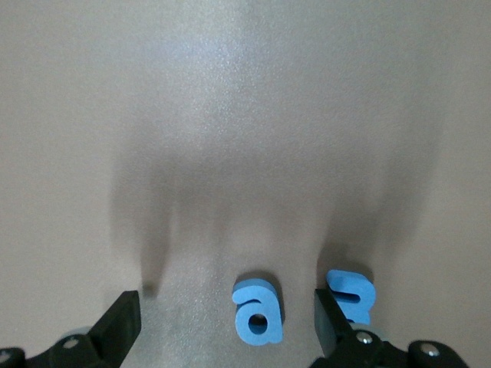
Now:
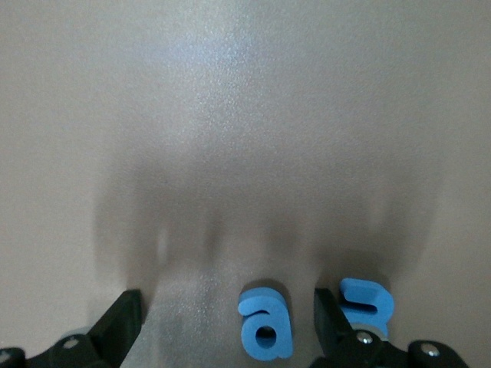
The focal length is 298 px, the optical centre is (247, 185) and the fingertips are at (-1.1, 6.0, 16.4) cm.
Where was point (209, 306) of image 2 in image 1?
[206, 296]
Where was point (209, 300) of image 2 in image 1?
[205, 290]
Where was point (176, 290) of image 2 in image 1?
[175, 282]
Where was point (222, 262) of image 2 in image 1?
[218, 255]
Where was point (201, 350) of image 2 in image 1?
[199, 337]
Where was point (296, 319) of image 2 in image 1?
[286, 307]
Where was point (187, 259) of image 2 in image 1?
[185, 253]
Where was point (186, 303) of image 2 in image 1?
[185, 294]
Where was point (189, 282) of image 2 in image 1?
[187, 274]
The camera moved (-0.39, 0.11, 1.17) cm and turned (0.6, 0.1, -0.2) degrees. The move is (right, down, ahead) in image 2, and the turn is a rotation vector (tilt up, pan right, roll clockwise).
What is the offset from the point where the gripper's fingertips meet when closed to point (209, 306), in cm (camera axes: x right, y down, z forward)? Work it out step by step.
Match in image 1: (206, 296)
Lens distortion: small
Without the rotation = (206, 296) rotated by (-0.6, -0.1, 0.2) degrees = (205, 299)
Disparity in y = 299 - 306 = -7 px, too small to triangulate
Depth by eye ≈ 14.8 cm
Right of the camera = (x - centre x) × depth / focal length = (209 - 247) × 14.8 / 298 = -1.9 cm
Down from the camera = (y - centre y) × depth / focal length = (306 - 185) × 14.8 / 298 = 6.0 cm
From the fingertips = (right, down, depth) - fingertips = (-1.9, 6.0, 14.8) - (-1.1, 6.0, 16.4) = (-0.8, 0.0, -1.6) cm
Between the fingers? yes
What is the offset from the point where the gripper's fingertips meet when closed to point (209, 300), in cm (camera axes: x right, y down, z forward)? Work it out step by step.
Match in image 1: (205, 290)
Lens distortion: small
Without the rotation = (205, 290) rotated by (-0.6, -0.1, 0.2) degrees = (204, 293)
Disparity in y = 293 - 300 = -7 px, too small to triangulate
Depth by eye ≈ 14.7 cm
Right of the camera = (x - centre x) × depth / focal length = (209 - 247) × 14.7 / 298 = -1.9 cm
Down from the camera = (y - centre y) × depth / focal length = (300 - 185) × 14.7 / 298 = 5.7 cm
From the fingertips = (right, down, depth) - fingertips = (-1.9, 5.7, 14.7) - (-1.1, 6.0, 16.4) = (-0.8, -0.3, -1.7) cm
Between the fingers? yes
